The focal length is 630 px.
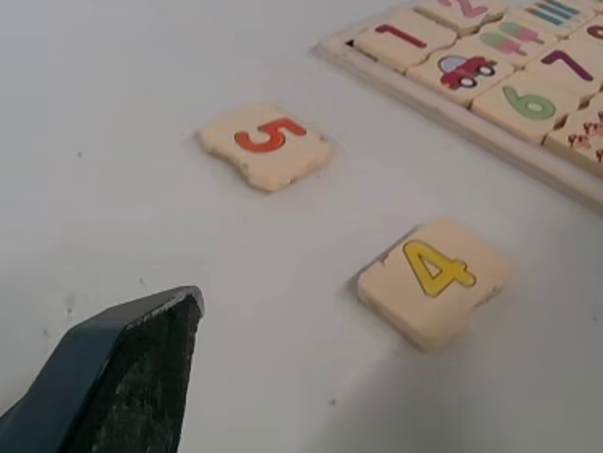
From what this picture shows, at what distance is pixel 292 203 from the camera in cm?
18.7

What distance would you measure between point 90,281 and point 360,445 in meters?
0.08

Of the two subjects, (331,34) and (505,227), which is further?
(331,34)

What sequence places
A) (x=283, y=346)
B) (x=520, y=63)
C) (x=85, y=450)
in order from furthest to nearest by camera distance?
(x=520, y=63) → (x=283, y=346) → (x=85, y=450)

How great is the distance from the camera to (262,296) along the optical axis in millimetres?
162

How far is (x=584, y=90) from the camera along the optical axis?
0.23 m

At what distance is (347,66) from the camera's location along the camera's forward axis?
0.789 ft

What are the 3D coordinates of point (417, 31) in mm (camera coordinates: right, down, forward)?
(47, -79, 256)

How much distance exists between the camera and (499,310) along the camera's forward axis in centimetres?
16.2

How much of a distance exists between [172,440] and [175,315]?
0.68 inches

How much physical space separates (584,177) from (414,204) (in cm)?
6.0

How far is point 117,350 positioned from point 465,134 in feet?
0.55

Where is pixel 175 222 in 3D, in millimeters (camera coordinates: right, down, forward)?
(-35, -1, 180)

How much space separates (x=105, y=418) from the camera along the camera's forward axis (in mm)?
68

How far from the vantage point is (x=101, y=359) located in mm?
72

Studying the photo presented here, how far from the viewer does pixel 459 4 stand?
0.27 meters

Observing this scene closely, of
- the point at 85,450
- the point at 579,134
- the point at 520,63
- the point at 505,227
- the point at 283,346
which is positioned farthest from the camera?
the point at 520,63

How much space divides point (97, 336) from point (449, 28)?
0.744 feet

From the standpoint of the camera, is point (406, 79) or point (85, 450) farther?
point (406, 79)

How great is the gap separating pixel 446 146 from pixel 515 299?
2.54 inches

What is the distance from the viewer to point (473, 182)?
19.7 centimetres

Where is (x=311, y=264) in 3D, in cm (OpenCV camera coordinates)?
(0.3, 1.0, 17.1)

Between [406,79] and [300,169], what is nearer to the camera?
[300,169]
